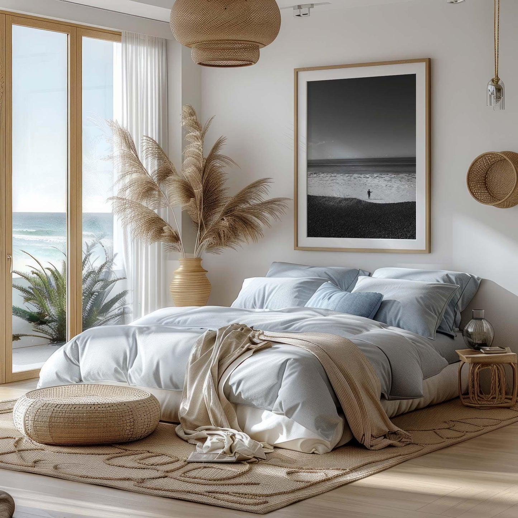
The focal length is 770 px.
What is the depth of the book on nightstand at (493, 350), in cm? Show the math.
Edge pixels: (480, 350), (506, 350)
Physical span ≈ 17.4 cm
Apparent span = 506 - 480 = 26 px
Distance from the camera = focal length × physical span / apparent span = 770 × 17.4 / 26 = 515.3 cm
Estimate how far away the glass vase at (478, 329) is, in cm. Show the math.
Edge pixels: (478, 309), (478, 350)
Physical span ≈ 27.4 cm
Apparent span = 350 - 309 = 41 px
Distance from the camera = focal length × physical span / apparent span = 770 × 27.4 / 41 = 514.6 cm
